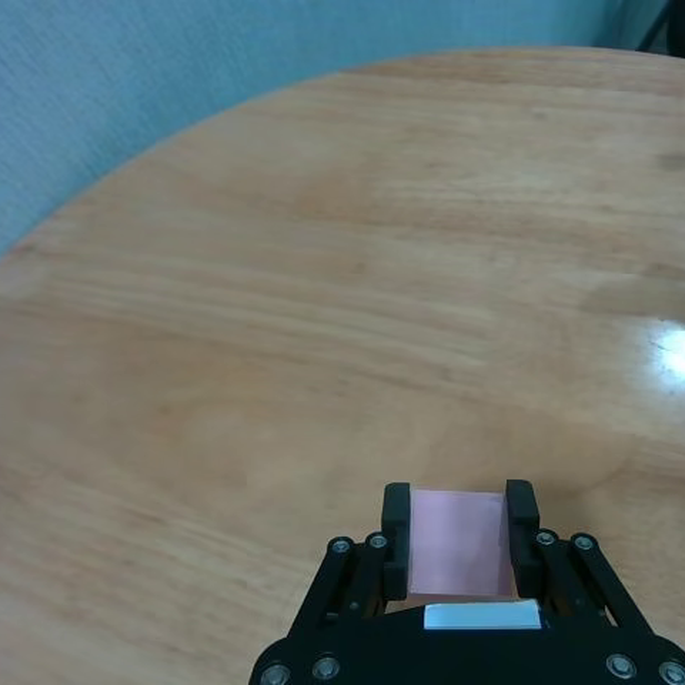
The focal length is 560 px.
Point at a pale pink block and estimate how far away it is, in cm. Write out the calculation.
Position in the image: (460, 531)
Opposite edges: (460, 595), (463, 492)
Span in pixels = sqrt((463 - 460)^2 + (595 - 492)^2) = 103 px
Real span ≈ 2.9 cm
Depth = focal length * real span / span in pixels = 560 * 2.9 / 103 = 15.8 cm
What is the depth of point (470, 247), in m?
0.267
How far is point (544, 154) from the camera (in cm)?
28.9
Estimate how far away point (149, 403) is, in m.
0.249
